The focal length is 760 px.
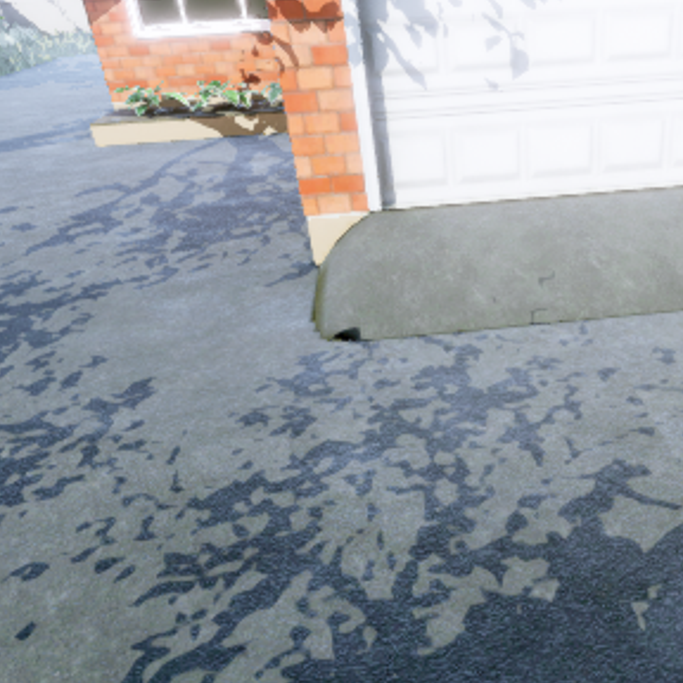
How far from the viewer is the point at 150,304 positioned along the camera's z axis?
5.20 meters

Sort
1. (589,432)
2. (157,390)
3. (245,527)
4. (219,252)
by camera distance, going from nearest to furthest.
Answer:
(245,527) → (589,432) → (157,390) → (219,252)

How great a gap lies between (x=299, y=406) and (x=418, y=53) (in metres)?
2.55

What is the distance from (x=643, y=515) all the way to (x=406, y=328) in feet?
6.58

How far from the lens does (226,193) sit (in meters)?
7.63

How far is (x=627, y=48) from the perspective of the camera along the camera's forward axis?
193 inches

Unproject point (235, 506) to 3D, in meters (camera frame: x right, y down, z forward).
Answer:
(-0.39, 0.66, 3.05)

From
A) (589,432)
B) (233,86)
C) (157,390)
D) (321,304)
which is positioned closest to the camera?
(589,432)

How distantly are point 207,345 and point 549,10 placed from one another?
9.54 ft

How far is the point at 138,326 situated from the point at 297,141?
1.52 m

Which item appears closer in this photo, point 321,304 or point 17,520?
point 17,520

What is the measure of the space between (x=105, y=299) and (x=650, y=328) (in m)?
3.45

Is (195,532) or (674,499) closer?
(674,499)

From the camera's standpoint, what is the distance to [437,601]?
2374mm

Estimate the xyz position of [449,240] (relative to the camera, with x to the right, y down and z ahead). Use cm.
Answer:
(71, -61, 487)

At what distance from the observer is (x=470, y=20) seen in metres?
4.91

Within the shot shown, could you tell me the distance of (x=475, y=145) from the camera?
205 inches

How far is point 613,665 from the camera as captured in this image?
2003 mm

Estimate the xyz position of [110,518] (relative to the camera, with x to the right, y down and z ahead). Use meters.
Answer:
(-0.87, 0.71, 3.11)

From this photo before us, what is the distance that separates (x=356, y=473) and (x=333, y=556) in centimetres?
51

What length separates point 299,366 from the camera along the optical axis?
4.11 meters

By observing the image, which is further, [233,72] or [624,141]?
[233,72]

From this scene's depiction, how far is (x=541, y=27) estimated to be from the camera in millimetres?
4893
